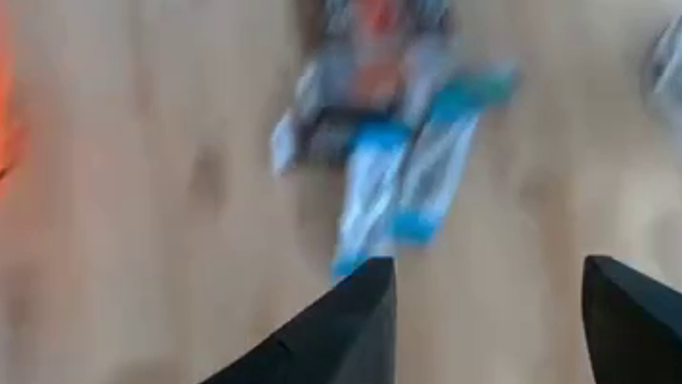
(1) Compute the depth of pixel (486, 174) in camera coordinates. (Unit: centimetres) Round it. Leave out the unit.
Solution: 41
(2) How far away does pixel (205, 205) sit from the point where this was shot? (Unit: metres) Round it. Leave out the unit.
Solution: 0.38
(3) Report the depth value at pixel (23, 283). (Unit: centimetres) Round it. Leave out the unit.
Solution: 37
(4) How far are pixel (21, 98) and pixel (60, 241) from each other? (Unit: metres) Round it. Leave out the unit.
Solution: 0.08
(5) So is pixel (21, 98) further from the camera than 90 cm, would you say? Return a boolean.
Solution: false
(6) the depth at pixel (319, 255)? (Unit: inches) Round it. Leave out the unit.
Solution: 15
